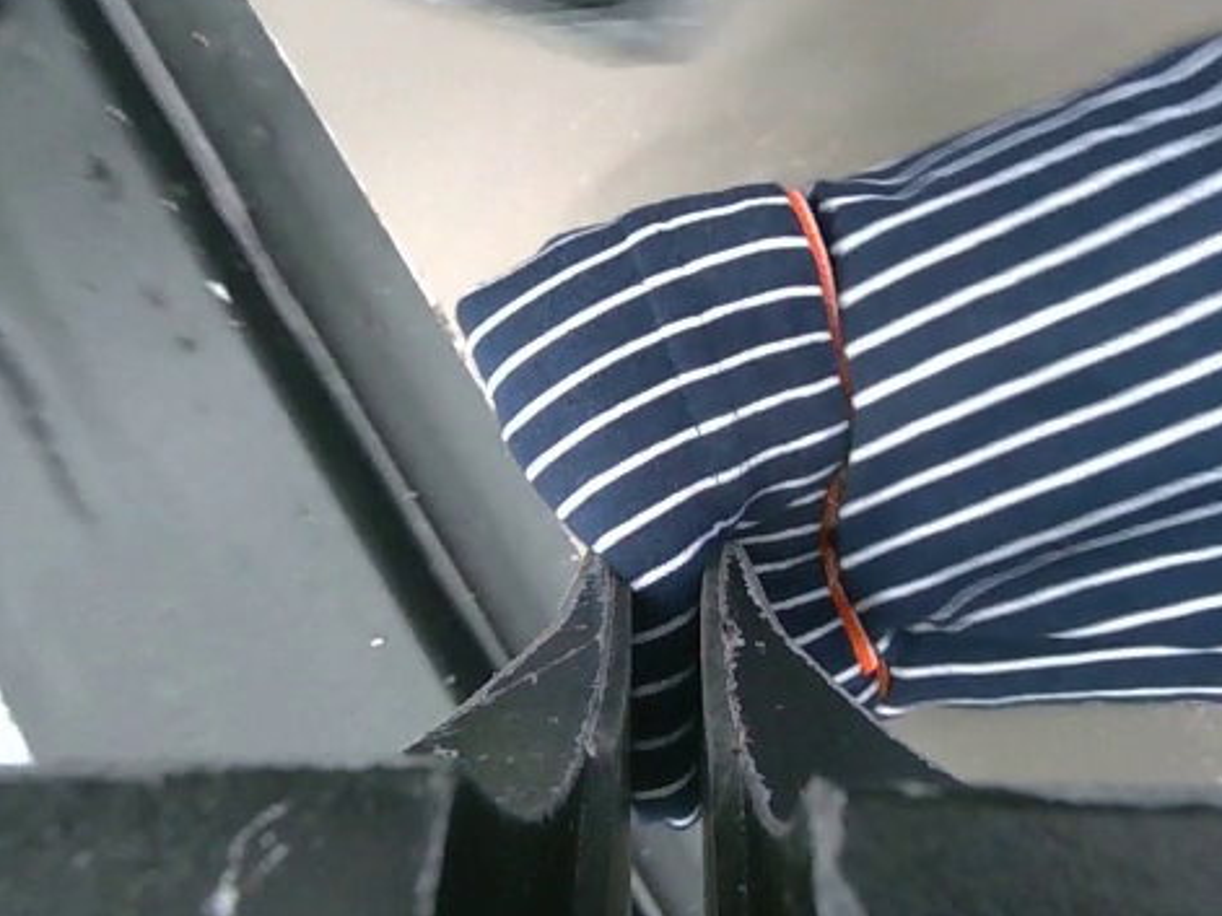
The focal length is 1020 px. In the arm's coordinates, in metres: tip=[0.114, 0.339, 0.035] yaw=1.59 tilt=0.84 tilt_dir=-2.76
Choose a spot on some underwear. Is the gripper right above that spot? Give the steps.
Underwear: at (1119, 343)
Going straight down, the gripper lands at: (732, 536)
Offset right in the image ≈ 0.059 m
Offset up in the image ≈ 0.033 m
Image right, in the arm's axes = (cos(yaw), sin(yaw)) = (cos(1.59), sin(1.59)) = (-0.019, 1.000)
Image up, in the arm's axes = (-sin(yaw), cos(yaw)) = (-1.000, -0.019)
Move = offset right · image right + offset up · image up = 0.059 · (-0.019, 1.000) + 0.033 · (-1.000, -0.019) = (-0.034, 0.058) m
Target = tip + move = (0.114, 0.339) + (-0.034, 0.058) = (0.080, 0.397) m
Length of the move = √((-0.034)² + 0.058²) = 0.067 m
Lined up (within 0.02 m)? 0.067 ≥ 0.02, so no
